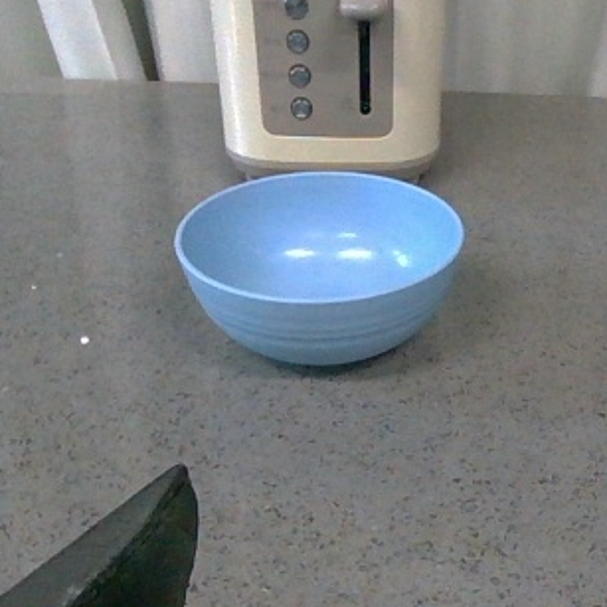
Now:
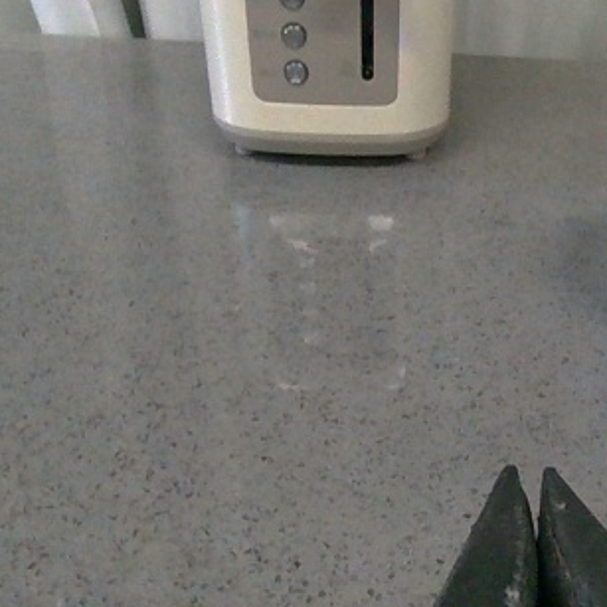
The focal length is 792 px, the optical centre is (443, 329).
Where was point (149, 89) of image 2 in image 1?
[164, 127]
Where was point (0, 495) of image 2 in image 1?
[55, 467]
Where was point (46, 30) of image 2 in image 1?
[68, 75]
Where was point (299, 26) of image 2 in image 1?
[304, 68]
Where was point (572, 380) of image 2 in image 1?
[549, 370]
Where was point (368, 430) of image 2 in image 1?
[370, 412]
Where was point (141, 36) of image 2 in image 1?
[155, 78]
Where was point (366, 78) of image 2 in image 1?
[364, 112]
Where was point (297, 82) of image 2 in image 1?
[302, 117]
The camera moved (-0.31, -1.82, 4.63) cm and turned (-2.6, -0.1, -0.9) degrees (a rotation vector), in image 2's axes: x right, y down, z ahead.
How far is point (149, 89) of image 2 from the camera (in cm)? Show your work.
In image 1: (164, 127)
Lens distortion: small
Without the rotation = (164, 127) rotated by (2.6, 0.1, 0.9) degrees = (166, 84)
Shift in x = 166 - 149 = 17 px
Pixels from centre = 166 - 443 = -277 px
Depth = (focal length * move right - pixels from centre * move ahead) / shift = (792 * (-0.31) - (-277) * 4.63) / 17 = (-245.52 - (-1282.51)) / 17 = 1036.99 / 17 = 61.0 cm
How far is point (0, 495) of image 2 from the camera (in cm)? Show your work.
In image 1: (55, 467)
Lens distortion: small
Without the rotation = (55, 467) rotated by (2.6, 0.1, 0.9) degrees = (57, 424)
Shift in y = 424 - 495 = -71 px
Pixels from centre = 424 - 329 = 95 px
Depth = (focal length * move down - pixels from centre * move ahead) / shift = (792 * (-1.82) - 95 * 4.63) / (-71) = (-1441.44 - 439.85) / (-71) = -1881.29 / (-71) = 26.5 cm
